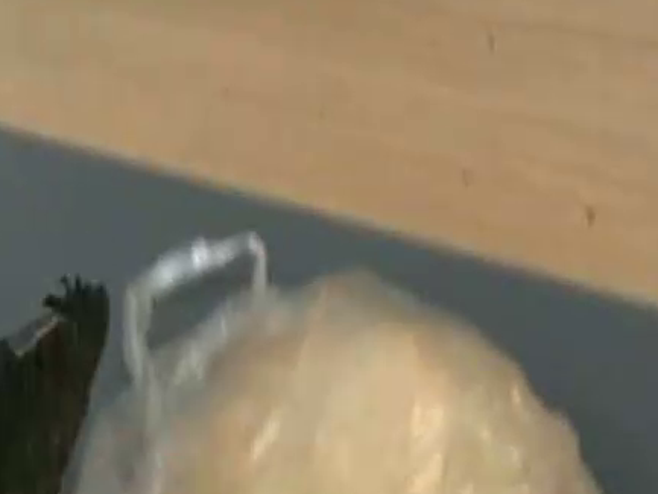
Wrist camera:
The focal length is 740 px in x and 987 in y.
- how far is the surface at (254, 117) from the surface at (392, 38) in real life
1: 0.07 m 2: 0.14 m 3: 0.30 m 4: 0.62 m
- 1
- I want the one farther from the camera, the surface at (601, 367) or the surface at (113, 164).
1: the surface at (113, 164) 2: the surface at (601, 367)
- 1
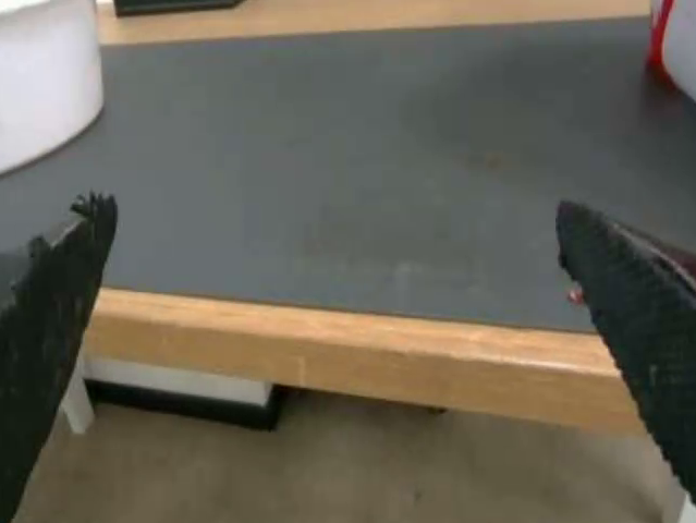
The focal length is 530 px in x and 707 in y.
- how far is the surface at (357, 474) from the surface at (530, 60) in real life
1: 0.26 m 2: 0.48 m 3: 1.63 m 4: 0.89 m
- 4
